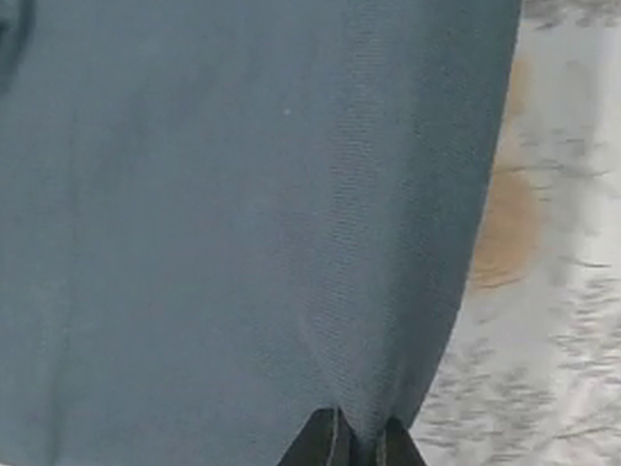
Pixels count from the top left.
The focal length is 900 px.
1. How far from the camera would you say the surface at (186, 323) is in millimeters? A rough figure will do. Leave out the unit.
253
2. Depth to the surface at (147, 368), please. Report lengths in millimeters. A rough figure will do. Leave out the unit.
254
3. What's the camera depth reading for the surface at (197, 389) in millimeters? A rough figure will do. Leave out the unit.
242
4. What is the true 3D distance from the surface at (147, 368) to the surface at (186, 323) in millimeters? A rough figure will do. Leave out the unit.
17
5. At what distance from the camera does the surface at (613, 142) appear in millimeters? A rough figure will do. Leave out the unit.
255
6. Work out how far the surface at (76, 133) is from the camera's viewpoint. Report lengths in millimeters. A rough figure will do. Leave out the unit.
278
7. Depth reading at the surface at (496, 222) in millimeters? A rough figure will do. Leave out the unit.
259
